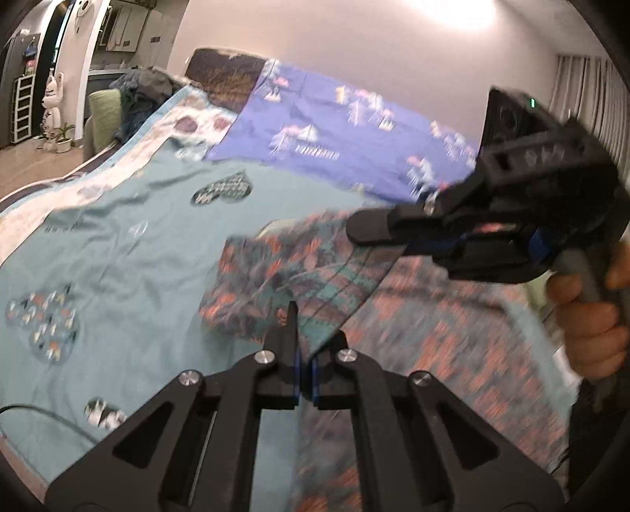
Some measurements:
how far away is the blue patterned sheet at (335, 130) from the teal quilt at (138, 244)
(Unit: centimetres)
~94.3 cm.
the depth at the blue patterned sheet at (335, 130) (centimetres)?
~100.3 cm.
What is the direct line distance between the surface at (312, 350) and the surface at (386, 301) (centimetres)?
~21.5 cm.
How much distance separates the camera from the teal quilt at (138, 244) (centimetres)?
~35.2 cm.
Relative to the camera, is the surface at (126, 345) nearer than the surface at (298, 125)?
Yes.
In terms of depth, which comes first from the camera: the surface at (126, 112) or the surface at (378, 70)?
The surface at (126, 112).
